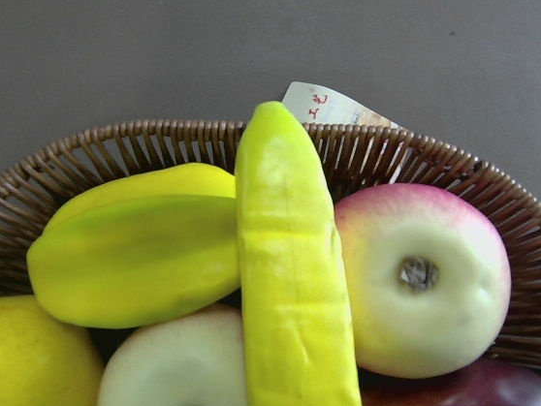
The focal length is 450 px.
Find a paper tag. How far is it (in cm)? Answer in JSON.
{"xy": [313, 103], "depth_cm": 24.0}
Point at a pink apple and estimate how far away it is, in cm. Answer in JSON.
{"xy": [428, 267], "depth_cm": 16.0}
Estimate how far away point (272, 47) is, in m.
0.25
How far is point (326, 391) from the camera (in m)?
0.14
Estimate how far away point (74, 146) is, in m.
0.20
